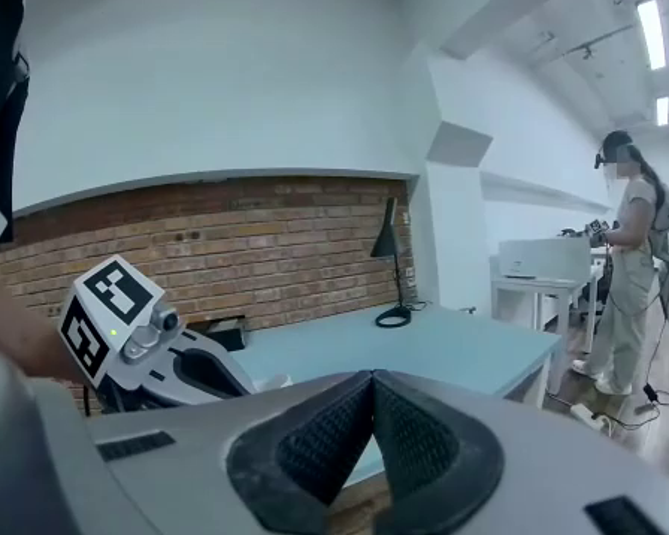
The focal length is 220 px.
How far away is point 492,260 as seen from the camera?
54.86 inches

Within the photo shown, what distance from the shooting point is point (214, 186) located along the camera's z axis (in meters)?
0.92

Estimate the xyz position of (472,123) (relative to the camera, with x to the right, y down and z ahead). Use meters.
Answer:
(0.680, -0.743, 0.876)

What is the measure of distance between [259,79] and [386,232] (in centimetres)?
89.0

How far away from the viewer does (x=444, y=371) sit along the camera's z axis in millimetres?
471

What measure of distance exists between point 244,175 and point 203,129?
255mm

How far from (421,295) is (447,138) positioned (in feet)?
2.76

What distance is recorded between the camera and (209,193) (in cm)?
92.1

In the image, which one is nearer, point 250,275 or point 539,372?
point 539,372

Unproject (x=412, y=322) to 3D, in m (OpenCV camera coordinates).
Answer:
(0.304, 0.218, 0.831)

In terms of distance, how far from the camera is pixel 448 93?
832 mm

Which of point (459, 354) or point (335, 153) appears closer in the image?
point (459, 354)

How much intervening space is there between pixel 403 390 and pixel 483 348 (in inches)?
23.67

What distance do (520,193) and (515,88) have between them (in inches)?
42.97

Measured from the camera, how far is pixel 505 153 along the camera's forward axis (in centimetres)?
126.9

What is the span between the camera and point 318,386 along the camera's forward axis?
0.302ft

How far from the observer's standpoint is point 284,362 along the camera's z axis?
2.200ft

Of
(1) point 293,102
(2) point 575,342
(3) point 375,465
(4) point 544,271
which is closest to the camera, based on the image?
(3) point 375,465

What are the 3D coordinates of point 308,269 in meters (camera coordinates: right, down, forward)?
(-0.123, 0.011, 1.058)

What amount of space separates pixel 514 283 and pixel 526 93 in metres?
2.06

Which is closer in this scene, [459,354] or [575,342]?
[459,354]

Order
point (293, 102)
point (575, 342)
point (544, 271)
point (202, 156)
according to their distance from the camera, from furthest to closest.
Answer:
point (575, 342), point (544, 271), point (293, 102), point (202, 156)

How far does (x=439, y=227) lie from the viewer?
1021mm
